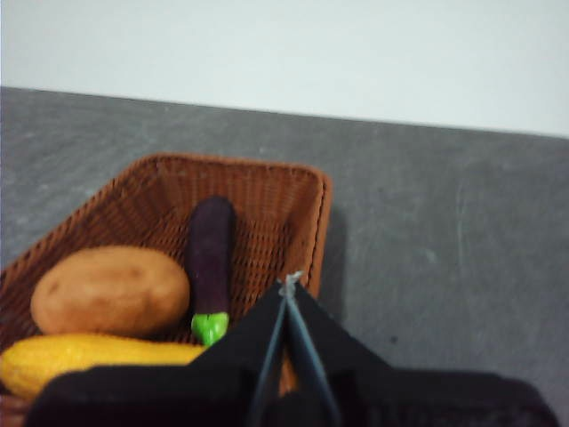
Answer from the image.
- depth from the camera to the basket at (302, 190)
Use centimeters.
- It's about 39 cm away.
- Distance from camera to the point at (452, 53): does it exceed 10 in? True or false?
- True
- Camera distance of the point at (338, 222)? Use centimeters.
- Depth: 43 cm.
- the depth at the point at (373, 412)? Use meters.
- Depth: 0.05 m.
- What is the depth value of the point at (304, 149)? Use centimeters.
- Estimated at 60 cm.
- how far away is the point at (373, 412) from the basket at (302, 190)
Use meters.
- That's roughly 0.34 m.
